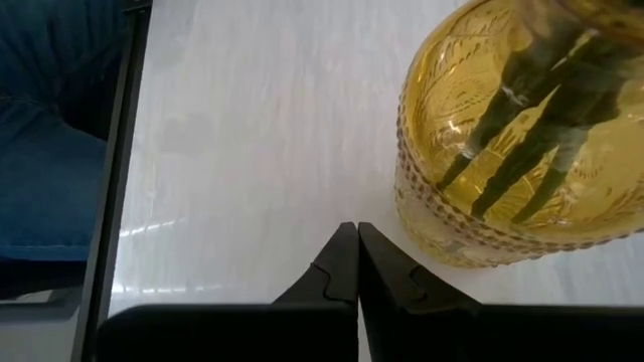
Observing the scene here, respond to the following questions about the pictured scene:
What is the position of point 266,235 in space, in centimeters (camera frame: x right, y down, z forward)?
(-3.3, 2.9, 17.5)

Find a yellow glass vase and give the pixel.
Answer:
(503, 141)

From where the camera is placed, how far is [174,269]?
0.18 metres

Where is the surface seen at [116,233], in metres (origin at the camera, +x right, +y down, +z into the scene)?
(-0.125, 0.031, 0.190)

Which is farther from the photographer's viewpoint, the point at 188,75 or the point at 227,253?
the point at 188,75

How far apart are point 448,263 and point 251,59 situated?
17.2cm

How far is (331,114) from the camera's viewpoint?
192mm

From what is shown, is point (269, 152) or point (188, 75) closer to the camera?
point (269, 152)

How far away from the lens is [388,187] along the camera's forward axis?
0.563 feet

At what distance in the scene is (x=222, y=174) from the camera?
192mm

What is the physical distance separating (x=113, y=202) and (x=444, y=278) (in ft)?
0.65

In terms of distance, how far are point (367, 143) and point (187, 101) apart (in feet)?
0.40

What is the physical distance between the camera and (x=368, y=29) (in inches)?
8.11

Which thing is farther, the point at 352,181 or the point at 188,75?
the point at 188,75

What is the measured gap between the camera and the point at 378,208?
16.9 centimetres

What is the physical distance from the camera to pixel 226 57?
0.22 m

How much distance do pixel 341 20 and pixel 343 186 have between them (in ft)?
0.37

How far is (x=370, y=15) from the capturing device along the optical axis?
209mm
